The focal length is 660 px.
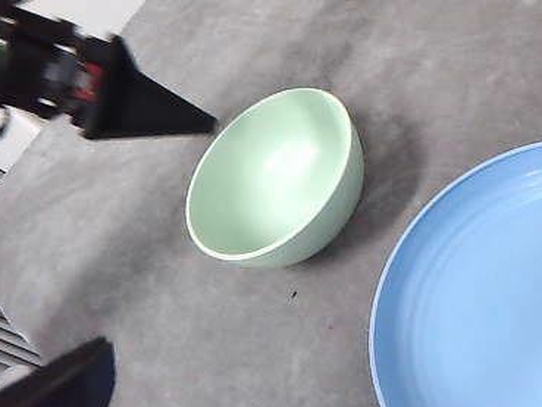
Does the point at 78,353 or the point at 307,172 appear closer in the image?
the point at 78,353

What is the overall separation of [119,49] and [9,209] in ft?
1.273

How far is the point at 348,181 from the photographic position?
1.379 feet

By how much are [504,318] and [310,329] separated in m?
0.130

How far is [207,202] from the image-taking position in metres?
0.502

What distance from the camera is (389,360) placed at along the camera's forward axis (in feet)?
1.157

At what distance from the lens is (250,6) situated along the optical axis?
685mm

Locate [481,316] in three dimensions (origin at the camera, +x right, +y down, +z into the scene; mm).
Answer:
(114, 62, 350)

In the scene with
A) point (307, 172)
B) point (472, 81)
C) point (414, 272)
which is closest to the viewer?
point (414, 272)

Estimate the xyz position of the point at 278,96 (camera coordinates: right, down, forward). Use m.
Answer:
(0.006, -0.081, 0.504)

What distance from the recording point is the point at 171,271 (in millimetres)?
543

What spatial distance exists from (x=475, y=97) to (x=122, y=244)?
1.081 ft

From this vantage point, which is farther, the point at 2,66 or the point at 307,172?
the point at 307,172

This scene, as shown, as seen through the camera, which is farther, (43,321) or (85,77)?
(43,321)

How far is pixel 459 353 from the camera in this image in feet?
1.139

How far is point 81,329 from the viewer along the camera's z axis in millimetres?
570

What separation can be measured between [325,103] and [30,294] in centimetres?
34.5

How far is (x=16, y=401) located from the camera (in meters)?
0.101

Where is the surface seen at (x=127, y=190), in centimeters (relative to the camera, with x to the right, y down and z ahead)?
(-13.2, -1.2, 64.0)

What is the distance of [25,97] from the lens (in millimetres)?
412

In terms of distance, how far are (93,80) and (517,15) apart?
290mm

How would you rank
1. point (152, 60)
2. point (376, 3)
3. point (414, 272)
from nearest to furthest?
point (414, 272) < point (376, 3) < point (152, 60)

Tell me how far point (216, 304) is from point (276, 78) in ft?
0.709
